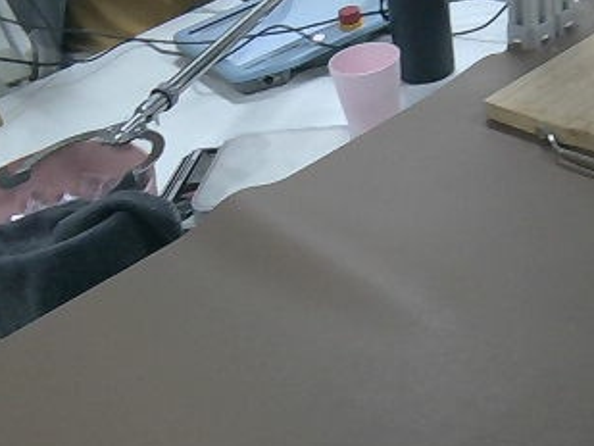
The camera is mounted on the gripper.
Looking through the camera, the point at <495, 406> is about 19.4 inches away.
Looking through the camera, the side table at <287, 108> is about 42.4 inches away.
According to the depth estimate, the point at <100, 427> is 21.5 inches from the camera.
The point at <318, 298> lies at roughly 23.8 inches from the camera.
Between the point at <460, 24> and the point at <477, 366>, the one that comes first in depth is the point at <477, 366>.
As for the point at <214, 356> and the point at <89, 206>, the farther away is the point at <89, 206>.
